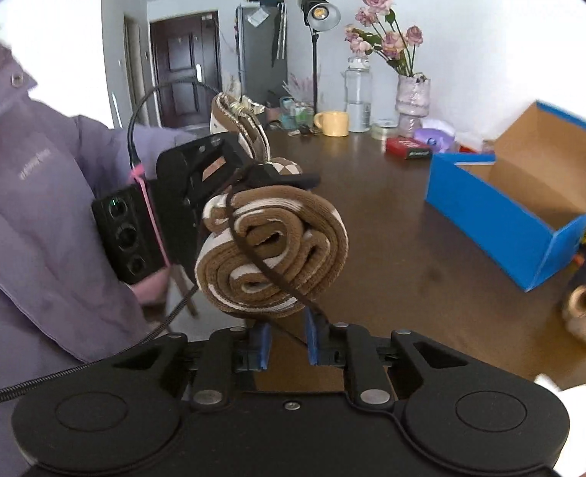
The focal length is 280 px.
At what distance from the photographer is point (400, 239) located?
397mm

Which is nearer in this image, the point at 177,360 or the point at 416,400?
the point at 416,400

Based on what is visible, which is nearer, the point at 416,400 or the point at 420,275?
the point at 416,400

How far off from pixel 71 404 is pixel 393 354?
91 millimetres

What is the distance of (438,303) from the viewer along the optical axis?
290mm

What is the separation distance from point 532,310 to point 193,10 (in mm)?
3909

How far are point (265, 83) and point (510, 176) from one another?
8.354 ft

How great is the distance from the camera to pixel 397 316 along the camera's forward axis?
0.912 ft

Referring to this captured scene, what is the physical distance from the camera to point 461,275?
0.326 metres

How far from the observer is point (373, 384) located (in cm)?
5.9

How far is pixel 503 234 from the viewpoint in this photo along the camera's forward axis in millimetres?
338

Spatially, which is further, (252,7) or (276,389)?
(252,7)

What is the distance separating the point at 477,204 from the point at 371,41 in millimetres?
781

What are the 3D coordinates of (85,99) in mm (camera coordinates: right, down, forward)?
(-1730, -1179, 1696)

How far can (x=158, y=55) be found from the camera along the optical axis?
2673mm

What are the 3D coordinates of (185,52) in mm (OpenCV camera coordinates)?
(-1307, -2273, 2760)

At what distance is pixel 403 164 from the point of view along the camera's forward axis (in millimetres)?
677

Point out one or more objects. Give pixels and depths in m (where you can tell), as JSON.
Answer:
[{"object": "brown wooden table", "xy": [409, 230], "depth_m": 0.417}, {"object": "glass jar", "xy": [357, 94]}, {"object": "red box", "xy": [408, 148], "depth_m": 0.714}, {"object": "yellow mug", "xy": [332, 123], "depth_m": 0.889}, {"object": "open blue cardboard box", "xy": [520, 206]}, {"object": "thin dark cord", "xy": [257, 256]}]
